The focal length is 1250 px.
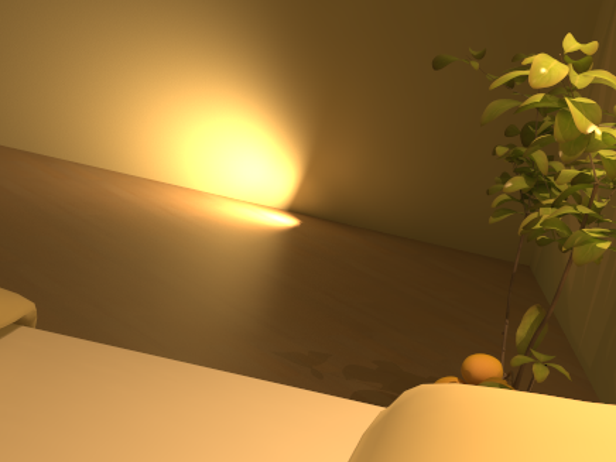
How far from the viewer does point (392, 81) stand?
14.2 ft

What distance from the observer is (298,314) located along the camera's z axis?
3.27m

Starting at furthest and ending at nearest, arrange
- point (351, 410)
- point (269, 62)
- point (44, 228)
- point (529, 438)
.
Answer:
1. point (269, 62)
2. point (44, 228)
3. point (351, 410)
4. point (529, 438)

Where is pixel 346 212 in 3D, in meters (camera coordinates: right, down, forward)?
(0.14, -0.06, 4.45)

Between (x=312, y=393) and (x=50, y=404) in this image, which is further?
(x=312, y=393)

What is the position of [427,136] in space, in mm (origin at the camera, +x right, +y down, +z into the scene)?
(417, -330, 4382)

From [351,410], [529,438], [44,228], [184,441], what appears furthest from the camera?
[44,228]

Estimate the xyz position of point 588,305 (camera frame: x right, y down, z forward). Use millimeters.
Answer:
(778, 208, 3472)

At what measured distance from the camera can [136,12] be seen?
14.2ft

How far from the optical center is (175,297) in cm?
318

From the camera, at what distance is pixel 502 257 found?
4.47 metres

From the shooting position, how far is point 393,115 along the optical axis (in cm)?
437

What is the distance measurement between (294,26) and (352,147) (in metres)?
0.47

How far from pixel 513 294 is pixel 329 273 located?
647mm

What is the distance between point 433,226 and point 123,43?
4.13 ft

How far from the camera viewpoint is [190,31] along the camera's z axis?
433 cm

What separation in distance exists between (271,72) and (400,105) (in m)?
0.46

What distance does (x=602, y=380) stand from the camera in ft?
10.3

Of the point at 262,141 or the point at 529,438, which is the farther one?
the point at 262,141

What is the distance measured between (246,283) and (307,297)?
17 cm

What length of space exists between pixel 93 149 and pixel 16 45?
442 millimetres

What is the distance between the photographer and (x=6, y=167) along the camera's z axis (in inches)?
163

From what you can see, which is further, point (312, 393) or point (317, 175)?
point (317, 175)
